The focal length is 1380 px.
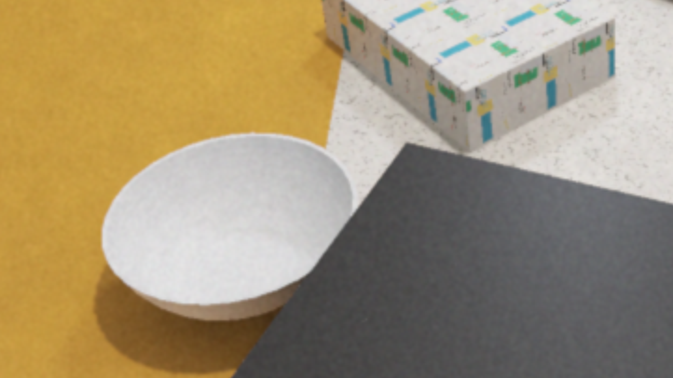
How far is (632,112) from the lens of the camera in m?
1.133

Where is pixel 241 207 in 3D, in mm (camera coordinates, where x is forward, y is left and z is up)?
(1089, 73, -14)

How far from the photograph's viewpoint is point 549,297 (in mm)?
862

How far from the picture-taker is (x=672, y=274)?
0.861 meters

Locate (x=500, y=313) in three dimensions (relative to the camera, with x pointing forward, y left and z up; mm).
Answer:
(857, -102, -78)

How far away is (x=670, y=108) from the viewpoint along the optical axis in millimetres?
1130

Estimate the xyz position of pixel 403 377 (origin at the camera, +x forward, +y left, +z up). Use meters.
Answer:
(0.830, -0.040, -0.112)

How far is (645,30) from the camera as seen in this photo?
1220 millimetres

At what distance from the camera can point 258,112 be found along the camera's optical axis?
1.203 m

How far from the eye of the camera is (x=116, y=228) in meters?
1.034

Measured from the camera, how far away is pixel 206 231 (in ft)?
3.549

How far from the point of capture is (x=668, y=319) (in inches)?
32.79
